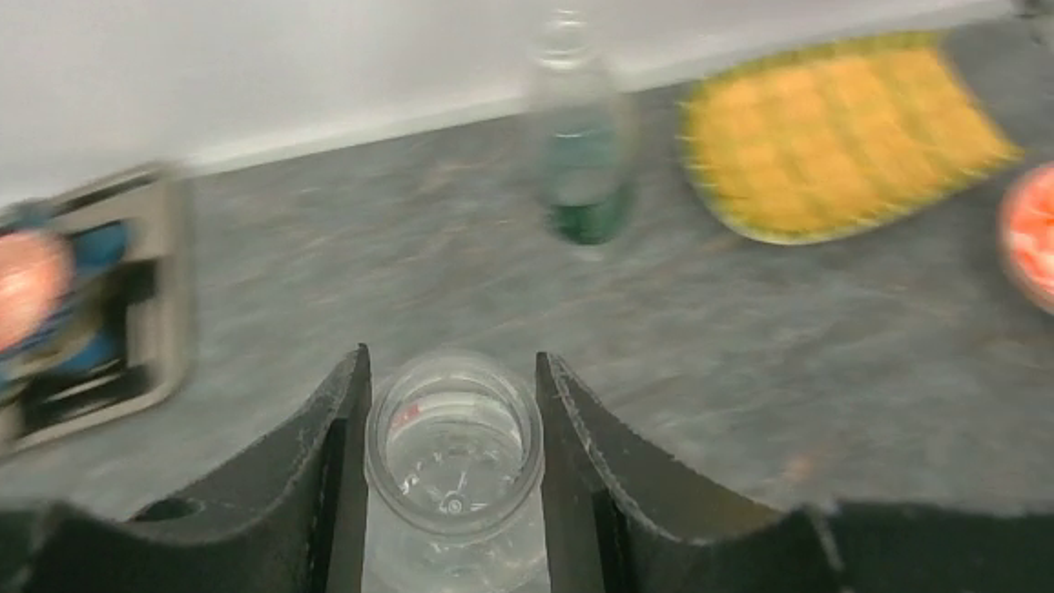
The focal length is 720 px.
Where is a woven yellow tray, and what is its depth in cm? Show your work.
Location: (821, 143)
Edge pixels: (696, 183), (967, 93)
Size in the image = √((967 - 696)² + (183 - 93)²) = 286 px
Actual size ≈ 21.3 cm
Depth = focal length × actual size / size in the image = 720 × 21.3 / 286 = 53.6 cm
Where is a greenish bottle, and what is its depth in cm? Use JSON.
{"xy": [582, 123], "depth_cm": 40.6}
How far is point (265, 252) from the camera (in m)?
0.63
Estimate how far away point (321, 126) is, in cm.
67.7
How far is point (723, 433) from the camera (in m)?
0.48
